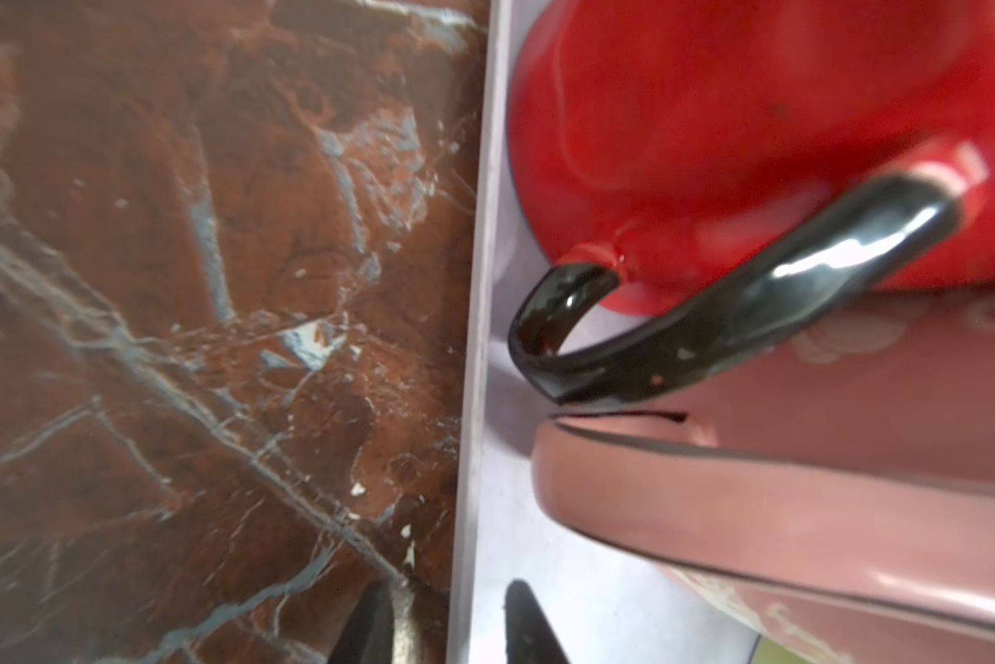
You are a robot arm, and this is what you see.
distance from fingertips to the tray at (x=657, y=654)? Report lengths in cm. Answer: I'd put it at 8.2 centimetres.
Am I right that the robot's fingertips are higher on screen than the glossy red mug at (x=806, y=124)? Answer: No.
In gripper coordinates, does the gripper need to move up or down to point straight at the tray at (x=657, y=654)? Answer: In the gripper's frame, the vertical direction toward the tray at (x=657, y=654) is down.
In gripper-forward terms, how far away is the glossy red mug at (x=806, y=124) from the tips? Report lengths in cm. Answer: 0.5 centimetres from the fingertips.
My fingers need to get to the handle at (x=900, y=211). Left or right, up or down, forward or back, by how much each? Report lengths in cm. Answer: 5.4 centimetres to the right, 7.7 centimetres up and 0.6 centimetres back to reach the handle at (x=900, y=211).
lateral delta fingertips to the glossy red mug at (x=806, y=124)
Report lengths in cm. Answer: Close to 4.8 centimetres to the right.
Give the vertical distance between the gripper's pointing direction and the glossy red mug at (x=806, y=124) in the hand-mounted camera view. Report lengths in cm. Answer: 8.6 centimetres up in the tool frame.
